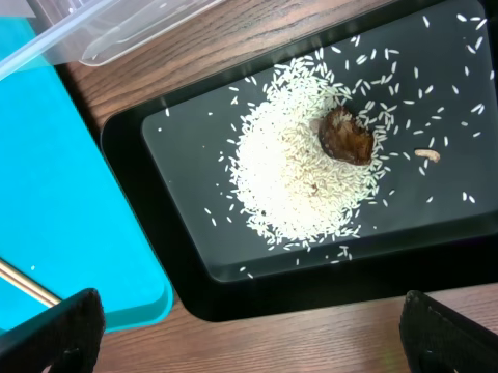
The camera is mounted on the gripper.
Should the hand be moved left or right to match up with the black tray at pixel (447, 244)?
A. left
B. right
B. right
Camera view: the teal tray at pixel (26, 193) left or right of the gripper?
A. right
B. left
B. left
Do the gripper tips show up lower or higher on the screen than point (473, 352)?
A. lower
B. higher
B. higher
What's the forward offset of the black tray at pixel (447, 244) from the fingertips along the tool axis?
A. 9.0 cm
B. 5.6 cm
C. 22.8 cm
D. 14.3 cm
D. 14.3 cm
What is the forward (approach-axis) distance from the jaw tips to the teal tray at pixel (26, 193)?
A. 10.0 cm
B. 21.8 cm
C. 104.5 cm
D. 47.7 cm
B. 21.8 cm
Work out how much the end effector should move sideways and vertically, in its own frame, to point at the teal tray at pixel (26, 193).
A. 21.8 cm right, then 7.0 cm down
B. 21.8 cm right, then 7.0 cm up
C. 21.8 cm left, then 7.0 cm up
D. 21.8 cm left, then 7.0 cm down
D. 21.8 cm left, then 7.0 cm down
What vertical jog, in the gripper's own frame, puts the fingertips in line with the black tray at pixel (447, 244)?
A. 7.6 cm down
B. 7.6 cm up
A. 7.6 cm down
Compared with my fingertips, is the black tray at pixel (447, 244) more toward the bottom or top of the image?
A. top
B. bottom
A. top
